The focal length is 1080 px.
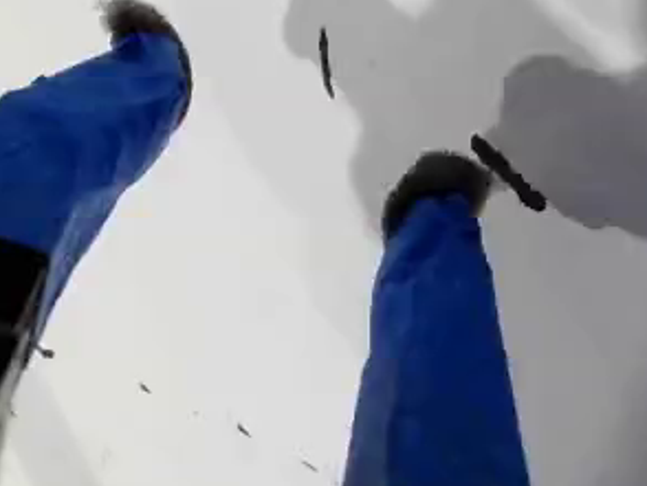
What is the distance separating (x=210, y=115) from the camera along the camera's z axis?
0.727ft

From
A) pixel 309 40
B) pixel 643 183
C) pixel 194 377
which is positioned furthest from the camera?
pixel 194 377

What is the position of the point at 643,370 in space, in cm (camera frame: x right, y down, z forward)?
(5.0, 2.0, 16.4)

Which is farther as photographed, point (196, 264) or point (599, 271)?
point (196, 264)

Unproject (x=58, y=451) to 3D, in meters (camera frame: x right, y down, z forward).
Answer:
(-0.077, 0.061, 0.320)

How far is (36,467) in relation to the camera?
0.335m

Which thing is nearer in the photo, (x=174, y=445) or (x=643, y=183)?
(x=643, y=183)

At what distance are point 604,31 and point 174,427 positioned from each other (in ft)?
0.519

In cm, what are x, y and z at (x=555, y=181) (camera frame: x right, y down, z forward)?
(3.6, -1.0, 16.6)

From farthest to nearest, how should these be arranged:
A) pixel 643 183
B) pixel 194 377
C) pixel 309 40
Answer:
pixel 194 377
pixel 309 40
pixel 643 183

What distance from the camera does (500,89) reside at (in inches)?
6.61

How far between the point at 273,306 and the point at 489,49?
0.081m

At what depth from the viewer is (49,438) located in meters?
0.321

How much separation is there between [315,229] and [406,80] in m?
0.040

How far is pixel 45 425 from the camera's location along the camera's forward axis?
32.0 cm

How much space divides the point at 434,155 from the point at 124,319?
4.62 inches

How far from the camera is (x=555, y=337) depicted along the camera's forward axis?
17.5cm

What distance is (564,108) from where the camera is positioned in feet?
0.527

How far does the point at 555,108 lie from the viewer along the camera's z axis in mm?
162

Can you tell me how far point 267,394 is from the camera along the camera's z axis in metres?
0.236

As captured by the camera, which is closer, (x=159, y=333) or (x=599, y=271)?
(x=599, y=271)

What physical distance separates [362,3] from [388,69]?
0.012 metres

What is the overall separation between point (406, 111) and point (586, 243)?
0.039m
